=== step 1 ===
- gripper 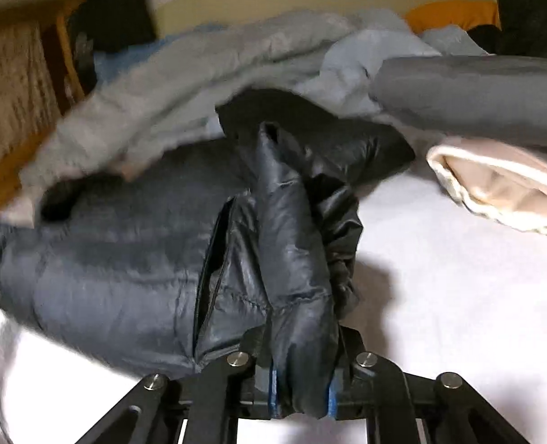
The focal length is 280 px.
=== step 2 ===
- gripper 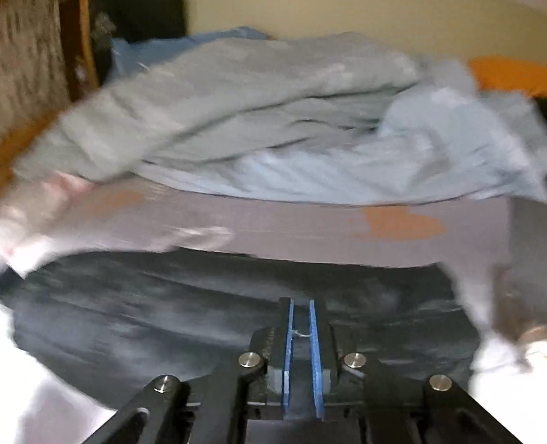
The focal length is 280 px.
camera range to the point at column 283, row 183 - 477 mm
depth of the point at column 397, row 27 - 685 mm
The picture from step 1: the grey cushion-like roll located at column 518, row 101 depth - 129 mm
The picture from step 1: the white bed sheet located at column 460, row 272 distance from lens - 165 mm
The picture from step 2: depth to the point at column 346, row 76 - 539 mm
